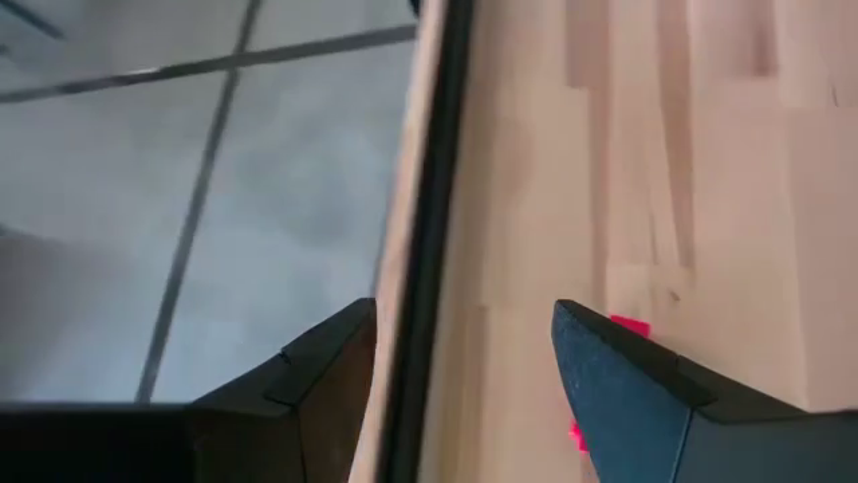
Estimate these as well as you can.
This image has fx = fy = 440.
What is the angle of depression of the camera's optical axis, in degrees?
62 degrees
